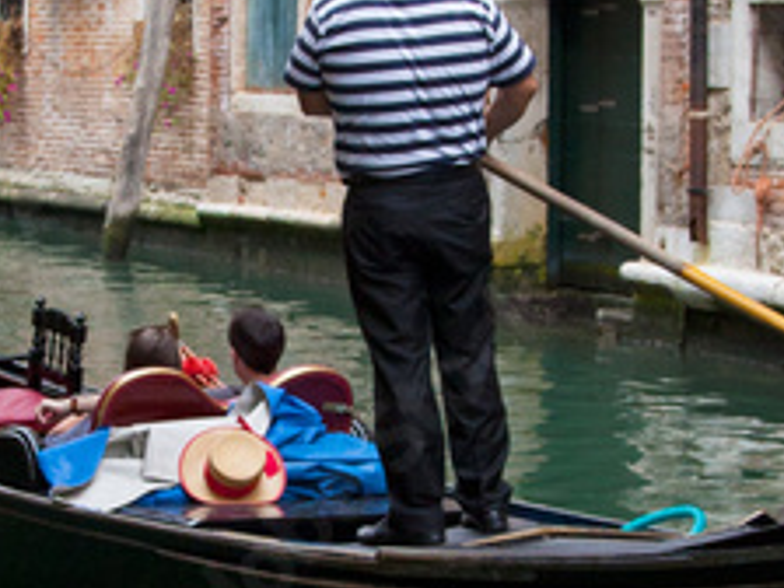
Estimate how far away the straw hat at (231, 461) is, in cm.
459.6
